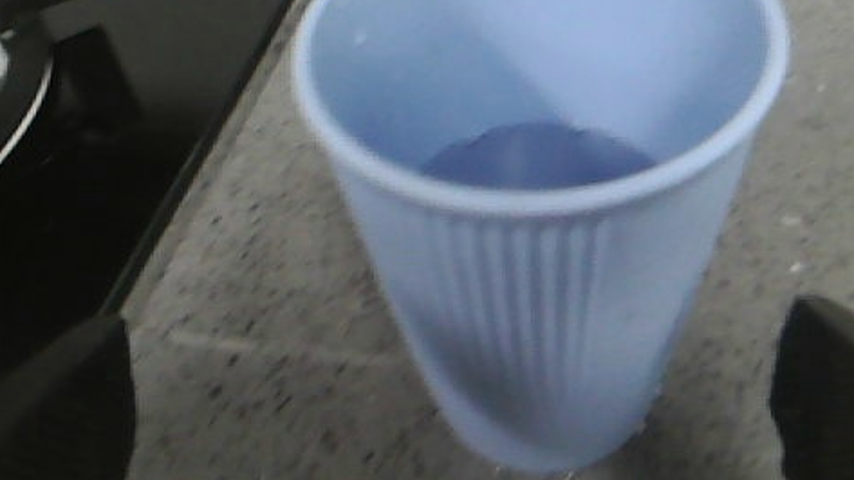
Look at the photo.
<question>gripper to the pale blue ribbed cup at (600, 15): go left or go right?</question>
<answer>right</answer>
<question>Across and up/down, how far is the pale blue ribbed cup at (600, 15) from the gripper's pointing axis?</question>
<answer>right: 3.1 centimeters and up: 2.7 centimeters</answer>
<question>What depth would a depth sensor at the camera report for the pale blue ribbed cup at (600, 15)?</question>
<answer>19.2 centimeters</answer>
